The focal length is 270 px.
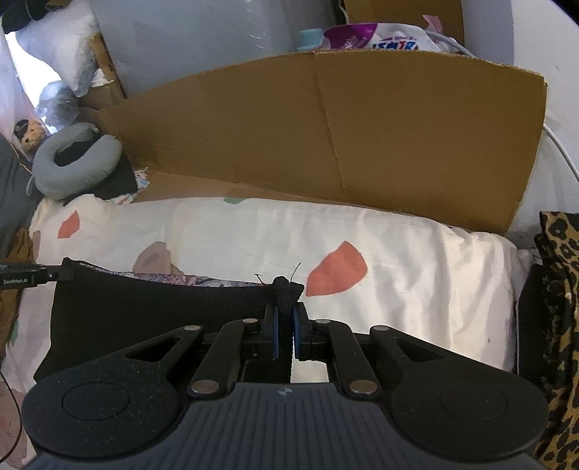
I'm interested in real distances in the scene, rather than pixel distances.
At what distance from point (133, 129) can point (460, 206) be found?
28.72 inches

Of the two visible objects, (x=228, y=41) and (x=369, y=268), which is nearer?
(x=369, y=268)

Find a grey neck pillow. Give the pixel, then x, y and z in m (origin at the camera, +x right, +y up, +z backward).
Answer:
[72, 159], at (-0.588, 0.237, -0.529)

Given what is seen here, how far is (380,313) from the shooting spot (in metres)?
0.257

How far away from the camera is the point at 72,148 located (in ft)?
1.807

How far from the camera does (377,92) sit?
9.84 inches

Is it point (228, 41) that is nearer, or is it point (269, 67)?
point (269, 67)

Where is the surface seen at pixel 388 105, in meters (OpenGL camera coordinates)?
(0.112, 0.157, -0.256)

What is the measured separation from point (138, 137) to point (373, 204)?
600 mm

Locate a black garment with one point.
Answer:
(145,307)

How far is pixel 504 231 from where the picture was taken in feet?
0.908

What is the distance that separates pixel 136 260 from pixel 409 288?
412 millimetres

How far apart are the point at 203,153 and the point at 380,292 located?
1.399ft

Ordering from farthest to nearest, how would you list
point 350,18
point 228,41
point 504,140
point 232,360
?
1. point 350,18
2. point 228,41
3. point 504,140
4. point 232,360

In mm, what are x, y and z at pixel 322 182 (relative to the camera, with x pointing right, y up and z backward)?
(52, 97, -399)

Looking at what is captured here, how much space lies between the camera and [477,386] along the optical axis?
4.9 centimetres

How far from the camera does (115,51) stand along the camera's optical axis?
432mm

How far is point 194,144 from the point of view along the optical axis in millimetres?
495

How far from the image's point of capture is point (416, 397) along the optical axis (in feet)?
0.165
